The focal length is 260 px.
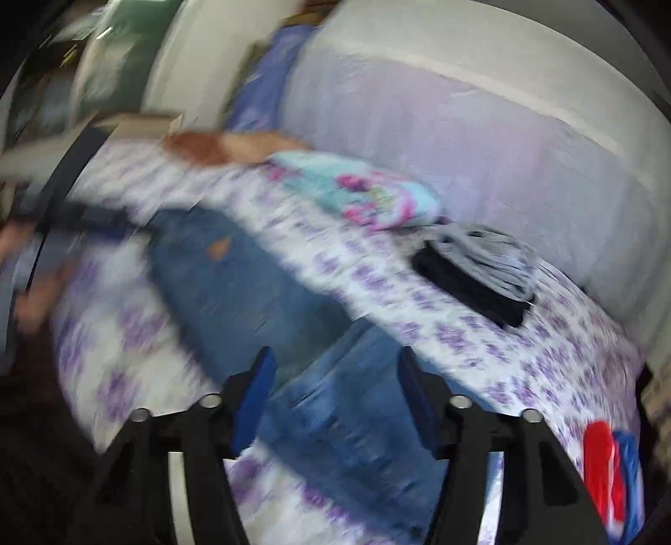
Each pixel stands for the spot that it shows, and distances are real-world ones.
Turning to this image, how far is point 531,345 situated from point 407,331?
0.37 m

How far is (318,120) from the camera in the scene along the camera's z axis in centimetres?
101.6

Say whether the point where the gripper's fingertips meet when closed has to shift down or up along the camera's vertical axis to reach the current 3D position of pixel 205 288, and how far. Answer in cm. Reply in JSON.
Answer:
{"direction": "up", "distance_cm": 3.4}

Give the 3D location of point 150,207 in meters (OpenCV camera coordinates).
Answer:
(-0.311, -0.131, 0.333)

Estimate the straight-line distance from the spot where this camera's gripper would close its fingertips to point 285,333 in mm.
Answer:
114

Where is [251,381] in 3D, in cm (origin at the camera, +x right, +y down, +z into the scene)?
(-3.1, 3.5, 8.6)

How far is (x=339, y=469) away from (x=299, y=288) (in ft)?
0.64

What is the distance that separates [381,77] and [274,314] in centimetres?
106.9

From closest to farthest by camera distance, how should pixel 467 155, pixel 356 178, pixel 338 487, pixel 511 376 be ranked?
pixel 338 487 → pixel 511 376 → pixel 356 178 → pixel 467 155

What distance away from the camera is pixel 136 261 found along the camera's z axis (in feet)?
0.74

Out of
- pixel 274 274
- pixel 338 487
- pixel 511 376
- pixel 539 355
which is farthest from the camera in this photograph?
pixel 539 355

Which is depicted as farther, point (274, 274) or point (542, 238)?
point (542, 238)

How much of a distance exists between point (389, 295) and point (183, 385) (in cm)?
32.2

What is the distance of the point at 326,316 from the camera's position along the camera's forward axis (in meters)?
0.28

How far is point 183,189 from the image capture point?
436 millimetres

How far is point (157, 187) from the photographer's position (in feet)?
1.32

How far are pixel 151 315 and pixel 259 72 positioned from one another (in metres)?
1.78

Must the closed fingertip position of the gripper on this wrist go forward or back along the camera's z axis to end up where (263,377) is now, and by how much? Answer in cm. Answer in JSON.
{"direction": "back", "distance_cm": 3.3}

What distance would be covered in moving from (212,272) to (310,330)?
11.3 centimetres

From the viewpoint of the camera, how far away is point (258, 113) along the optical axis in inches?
49.36

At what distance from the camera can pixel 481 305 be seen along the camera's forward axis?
1.572 feet

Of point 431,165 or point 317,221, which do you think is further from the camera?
point 431,165

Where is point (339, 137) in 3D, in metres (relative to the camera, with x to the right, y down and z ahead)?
(0.009, -0.652, 1.004)

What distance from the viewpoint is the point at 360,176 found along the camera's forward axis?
24.26 inches

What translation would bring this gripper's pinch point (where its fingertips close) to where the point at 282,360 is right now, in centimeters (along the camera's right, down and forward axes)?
(-4.7, 2.6, 7.7)

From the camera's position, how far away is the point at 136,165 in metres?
0.45

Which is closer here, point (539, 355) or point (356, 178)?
point (539, 355)
